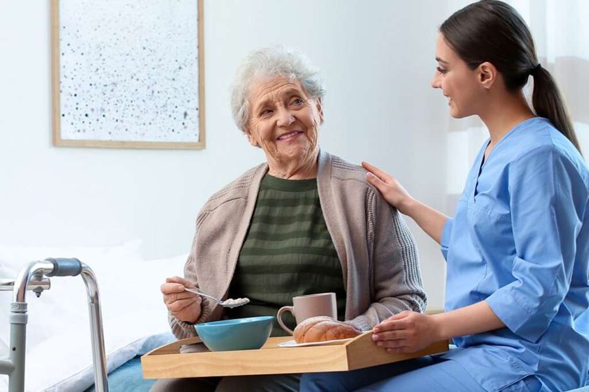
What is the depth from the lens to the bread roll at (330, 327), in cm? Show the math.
Edge pixels: (293, 337), (359, 329)
Actual size parallel to the image plane ~ 12.1 cm
Apparent size = sqrt((359 - 293)**2 + (337 - 329)**2) = 66 px
Focal length ~ 1490 px
Depth = focal length * actual size / apparent size = 1490 * 12.1 / 66 = 273.2 cm
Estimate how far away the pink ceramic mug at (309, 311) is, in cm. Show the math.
Edge pixels: (276, 320), (336, 301)
Actual size parallel to the image plane ~ 12.1 cm
Apparent size = sqrt((336 - 276)**2 + (320 - 301)**2) = 63 px
Depth = focal length * actual size / apparent size = 1490 * 12.1 / 63 = 286.2 cm
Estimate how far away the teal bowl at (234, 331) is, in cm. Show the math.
Edge pixels: (194, 328), (275, 320)
Actual size parallel to the image plane ~ 15.0 cm
Apparent size = sqrt((275 - 194)**2 + (328 - 320)**2) = 81 px
Depth = focal length * actual size / apparent size = 1490 * 15.0 / 81 = 275.9 cm
